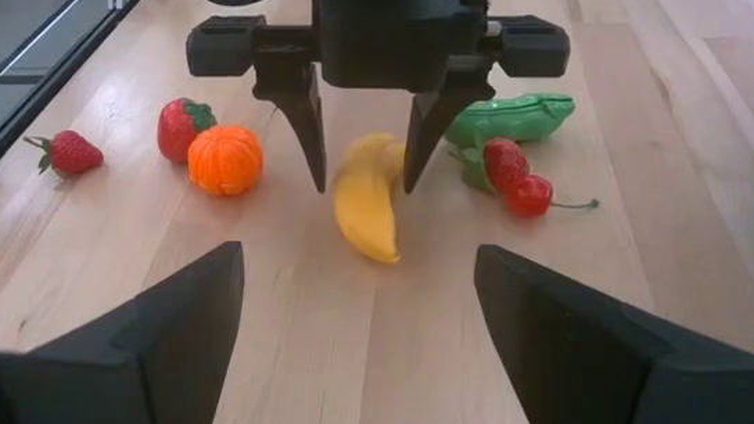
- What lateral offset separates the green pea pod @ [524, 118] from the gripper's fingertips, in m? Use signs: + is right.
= +0.128
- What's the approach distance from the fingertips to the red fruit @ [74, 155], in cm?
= 23.8
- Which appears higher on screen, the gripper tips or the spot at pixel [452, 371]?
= the gripper tips
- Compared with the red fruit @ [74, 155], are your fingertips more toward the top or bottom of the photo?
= bottom
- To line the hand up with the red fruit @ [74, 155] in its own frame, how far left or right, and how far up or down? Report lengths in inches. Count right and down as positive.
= -7.7, +1.3
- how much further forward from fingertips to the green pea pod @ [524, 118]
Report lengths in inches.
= 8.0
